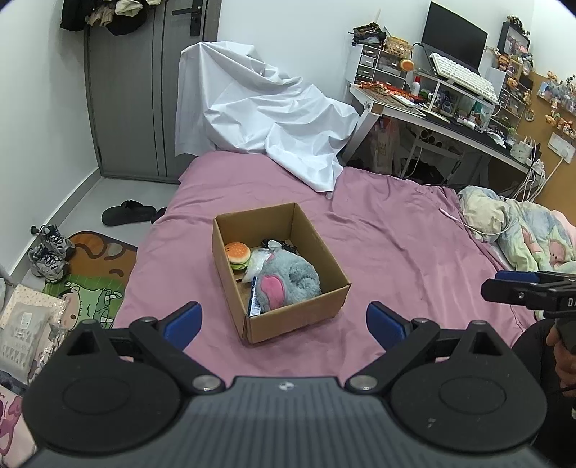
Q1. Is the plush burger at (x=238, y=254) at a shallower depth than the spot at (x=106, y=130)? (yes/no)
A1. Yes.

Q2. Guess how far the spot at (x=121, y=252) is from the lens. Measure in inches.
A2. 39.4 inches.

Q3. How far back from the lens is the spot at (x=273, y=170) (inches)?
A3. 28.6 inches.

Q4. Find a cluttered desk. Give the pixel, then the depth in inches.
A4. (x=432, y=108), 34.6 inches

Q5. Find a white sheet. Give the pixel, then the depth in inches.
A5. (x=259, y=108), 34.2 inches

